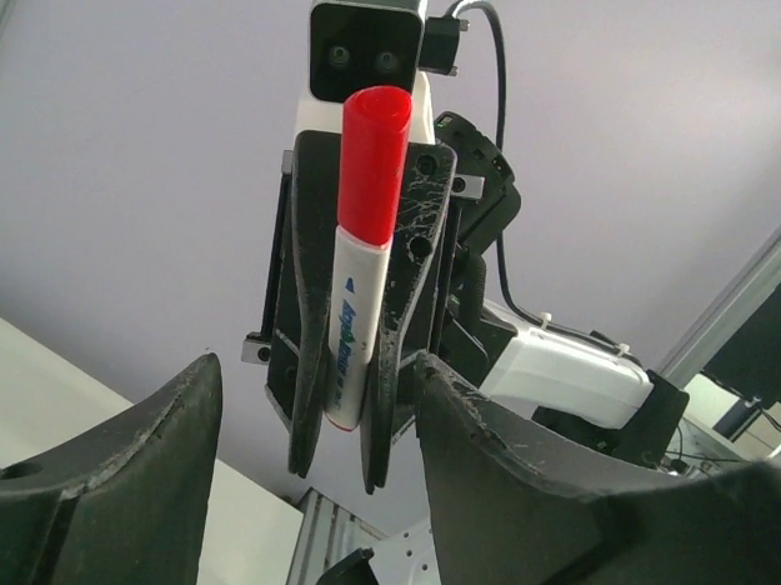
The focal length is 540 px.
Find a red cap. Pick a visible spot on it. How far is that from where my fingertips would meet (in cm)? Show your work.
Where the fingertips would meet: pixel (318, 366), depth: about 14.9 cm
Red cap: pixel (378, 109), depth: about 9.3 cm
Ahead = object depth - fingertip depth = 9.3 - 14.9 = -5.6 cm
Right of the fingertips: about 1.1 cm
Down from the fingertips: about -5.1 cm
Distance = sqrt(ahead^2 + right^2 + down^2) = sqrt((-5.6)^2 + 1.1^2 + (-5.1)^2) = 7.7 cm
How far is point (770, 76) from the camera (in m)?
0.65
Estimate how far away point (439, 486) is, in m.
0.12
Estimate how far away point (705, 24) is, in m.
0.65
